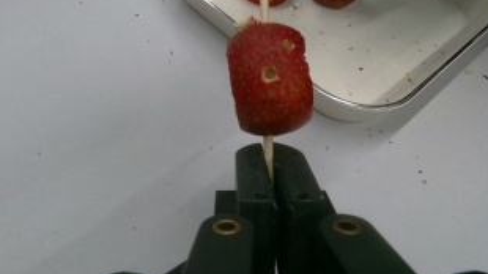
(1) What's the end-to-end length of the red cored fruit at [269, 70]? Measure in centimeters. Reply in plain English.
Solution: The maximum extent of the red cored fruit at [269, 70] is roughly 2.8 cm.
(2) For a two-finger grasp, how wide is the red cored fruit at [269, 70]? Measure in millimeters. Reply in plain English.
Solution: Edge to edge, the red cored fruit at [269, 70] spans 19 mm.
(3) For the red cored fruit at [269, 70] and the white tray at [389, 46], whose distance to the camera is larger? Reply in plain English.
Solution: Depth comparison of the red cored fruit at [269, 70] and the white tray at [389, 46]: the farther is the white tray.
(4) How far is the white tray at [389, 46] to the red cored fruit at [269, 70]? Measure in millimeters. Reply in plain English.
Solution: Measured point to point, the white tray at [389, 46] and the red cored fruit at [269, 70] are 136 mm apart.
